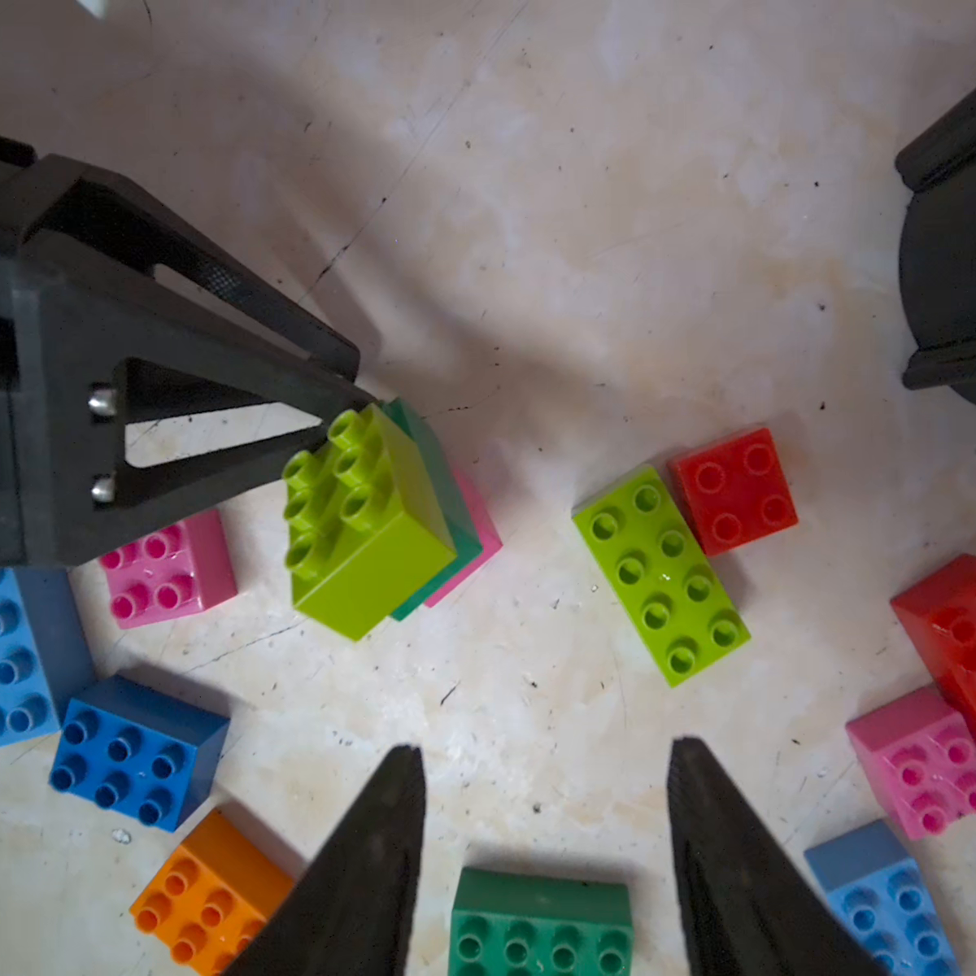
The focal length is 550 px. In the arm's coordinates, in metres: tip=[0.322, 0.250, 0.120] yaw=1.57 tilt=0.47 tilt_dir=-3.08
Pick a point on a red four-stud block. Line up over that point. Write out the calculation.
Red four-stud block: at (732, 482)
Going straight down, the gripper lands at: (549, 629)
Error right in the image ≈ 0.059 m
Error up in the image ≈ 0.051 m
Image right, in the arm's axes = (cos(yaw), sin(yaw)) = (cos(1.57), sin(1.57)) = (0.001, 1.000)
Image up, in the arm's axes = (-sin(yaw), cos(yaw)) = (-1.000, 0.001)
Move = error right × image right + error up × image up = 0.059 × (0.001, 1.000) + 0.051 × (-1.000, 0.001) = (-0.051, 0.059) m
Goal = tip + move = (0.322, 0.250) + (-0.051, 0.059) = (0.271, 0.309) m
Length of the move = √((-0.051)² + 0.059²) = 0.078 m
Already lined up (within 0.02 m)? 0.078 ≥ 0.02, so no
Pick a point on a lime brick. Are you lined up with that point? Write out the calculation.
Lime brick: at (634, 530)
Going straight down, the gripper lands at: (549, 629)
Error right in the image ≈ 0.028 m
Error up in the image ≈ 0.036 m
Image right, in the arm's axes = (cos(yaw), sin(yaw)) = (cos(1.57), sin(1.57)) = (0.001, 1.000)
Image up, in the arm's axes = (-sin(yaw), cos(yaw)) = (-1.000, 0.001)
Move = error right × image right + error up × image up = 0.028 × (0.001, 1.000) + 0.036 × (-1.000, 0.001) = (-0.036, 0.028) m
Goal = tip + move = (0.322, 0.250) + (-0.036, 0.028) = (0.286, 0.278) m
Length of the move = √((-0.036)² + 0.028²) = 0.046 m
Lined up (within 0.02 m)? 0.046 ≥ 0.02, so no
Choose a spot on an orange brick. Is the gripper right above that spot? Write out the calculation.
Orange brick: at (211, 899)
Going straight down, the gripper lands at: (549, 629)
Error right in the image ≈ -0.118 m
Error up in the image ≈ -0.086 m
Image right, in the arm's axes = (cos(yaw), sin(yaw)) = (cos(1.57), sin(1.57)) = (0.001, 1.000)
Image up, in the arm's axes = (-sin(yaw), cos(yaw)) = (-1.000, 0.001)
Move = error right × image right + error up × image up = -0.118 × (0.001, 1.000) + (-0.086) × (-1.000, 0.001) = (0.086, -0.118) m
Goal = tip + move = (0.322, 0.250) + (0.086, -0.118) = (0.408, 0.132) m
Length of the move = √(0.086² + (-0.118)²) = 0.146 m
Lined up (within 0.02 m)? 0.146 ≥ 0.02, so no
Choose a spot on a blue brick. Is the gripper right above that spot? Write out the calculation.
Blue brick: at (10, 635)
Going straight down, the gripper lands at: (549, 629)
Error right in the image ≈ -0.188 m
Error up in the image ≈ 0.000 m
Image right, in the arm's axes = (cos(yaw), sin(yaw)) = (cos(1.57), sin(1.57)) = (0.001, 1.000)
Image up, in the arm's axes = (-sin(yaw), cos(yaw)) = (-1.000, 0.001)
Move = error right × image right + error up × image up = -0.188 × (0.001, 1.000) + 0.000 × (-1.000, 0.001) = (0.000, -0.188) m
Goal = tip + move = (0.322, 0.250) + (0.000, -0.188) = (0.322, 0.062) m
Length of the move = √(0.000² + (-0.188)²) = 0.188 m
Lined up (within 0.02 m)? 0.188 ≥ 0.02, so no
